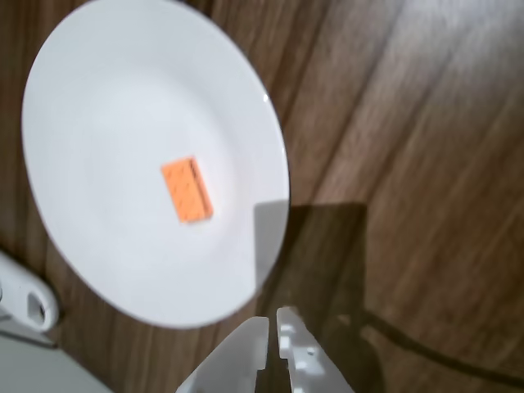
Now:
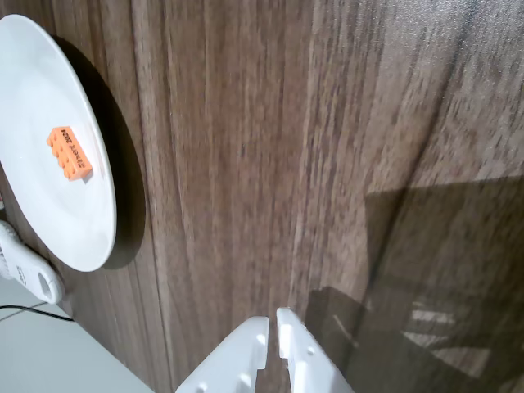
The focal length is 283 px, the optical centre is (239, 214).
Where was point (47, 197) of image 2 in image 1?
[97, 215]
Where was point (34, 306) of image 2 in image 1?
[2, 325]
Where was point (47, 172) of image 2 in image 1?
[108, 186]
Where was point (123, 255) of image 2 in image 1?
hidden
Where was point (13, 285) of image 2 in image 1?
out of view
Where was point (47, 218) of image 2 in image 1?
[90, 240]
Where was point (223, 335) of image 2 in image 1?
out of view
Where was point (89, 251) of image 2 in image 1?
[173, 302]
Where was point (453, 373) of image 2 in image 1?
out of view
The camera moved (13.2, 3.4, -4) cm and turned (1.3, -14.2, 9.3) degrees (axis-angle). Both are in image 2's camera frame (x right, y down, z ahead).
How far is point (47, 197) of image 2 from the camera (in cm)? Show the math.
Same point in image 1: (97, 215)
Lens distortion: small
Without the rotation = (97, 215) rotated by (-1.3, 14.2, -9.3) degrees = (178, 237)
Parallax in x = 178 - 47 = 131 px
Pixels from centre = 178 - 239 = -61 px
Depth = (focal length * move right - pixels from centre * move ahead) / parallax = (283 * 13.2 - (-61) * (-4)) / 131 = (3735.6 - 244) / 131 = 3491.6 / 131 = 26.7 cm
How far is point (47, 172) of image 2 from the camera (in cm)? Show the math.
Same point in image 1: (108, 186)
Lens distortion: small
Without the rotation = (108, 186) rotated by (-1.3, 14.2, -9.3) degrees = (184, 209)
Parallax in x = 184 - 47 = 137 px
Pixels from centre = 184 - 239 = -55 px
Depth = (focal length * move right - pixels from centre * move ahead) / parallax = (283 * 13.2 - (-55) * (-4)) / 137 = (3735.6 - 220) / 137 = 3515.6 / 137 = 25.7 cm
